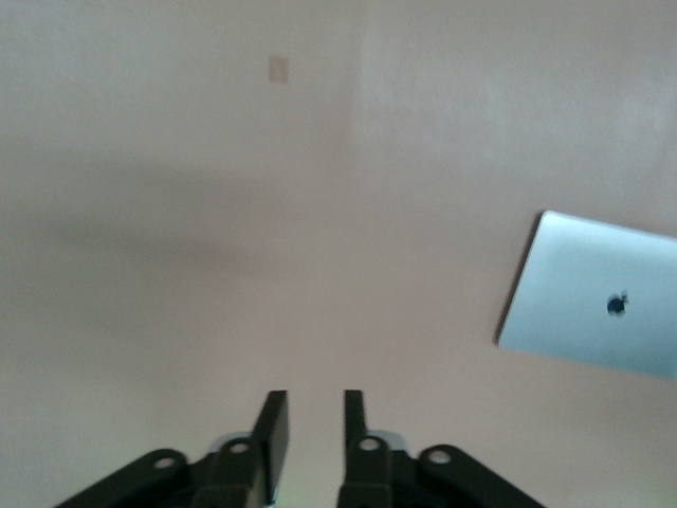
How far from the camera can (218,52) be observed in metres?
0.49

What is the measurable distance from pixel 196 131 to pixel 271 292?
23.5 centimetres

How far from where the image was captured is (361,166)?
53.5 centimetres

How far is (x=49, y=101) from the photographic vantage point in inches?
19.85

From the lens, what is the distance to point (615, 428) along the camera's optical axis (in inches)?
26.15

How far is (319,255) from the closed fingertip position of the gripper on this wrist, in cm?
41.1

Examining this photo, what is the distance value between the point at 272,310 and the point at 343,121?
27.9 cm

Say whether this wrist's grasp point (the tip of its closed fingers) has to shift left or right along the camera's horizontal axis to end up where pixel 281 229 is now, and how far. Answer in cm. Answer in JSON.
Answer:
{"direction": "left", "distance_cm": 7.1}

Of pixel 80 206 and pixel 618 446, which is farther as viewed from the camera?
pixel 618 446

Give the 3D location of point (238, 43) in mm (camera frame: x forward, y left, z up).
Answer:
(490, 124, 259)

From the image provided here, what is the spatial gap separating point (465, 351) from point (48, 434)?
0.67m

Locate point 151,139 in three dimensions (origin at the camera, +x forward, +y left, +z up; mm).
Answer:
(520, 242, 153)

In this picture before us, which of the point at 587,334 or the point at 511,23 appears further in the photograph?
the point at 587,334

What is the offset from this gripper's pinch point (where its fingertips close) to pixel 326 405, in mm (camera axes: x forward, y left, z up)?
(476, 14, -168)

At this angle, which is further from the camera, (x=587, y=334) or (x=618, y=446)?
(x=618, y=446)

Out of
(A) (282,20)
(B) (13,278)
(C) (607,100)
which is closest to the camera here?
(A) (282,20)

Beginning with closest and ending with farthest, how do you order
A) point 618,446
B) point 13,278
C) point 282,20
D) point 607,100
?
point 282,20 < point 607,100 < point 13,278 < point 618,446

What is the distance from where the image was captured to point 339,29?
1.599 ft

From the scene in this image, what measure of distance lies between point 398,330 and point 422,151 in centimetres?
25.6

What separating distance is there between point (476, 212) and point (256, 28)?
1.187ft

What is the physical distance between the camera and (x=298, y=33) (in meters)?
0.49

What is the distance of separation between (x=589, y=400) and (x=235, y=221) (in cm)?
61.3

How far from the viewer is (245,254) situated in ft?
1.86

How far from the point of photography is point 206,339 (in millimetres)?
603

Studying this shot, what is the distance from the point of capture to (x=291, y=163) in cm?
53.2

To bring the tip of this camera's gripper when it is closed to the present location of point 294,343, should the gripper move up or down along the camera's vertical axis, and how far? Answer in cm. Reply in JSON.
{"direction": "down", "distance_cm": 6.3}

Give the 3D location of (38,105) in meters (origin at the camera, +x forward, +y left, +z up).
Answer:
(0.506, 0.377, 0.191)
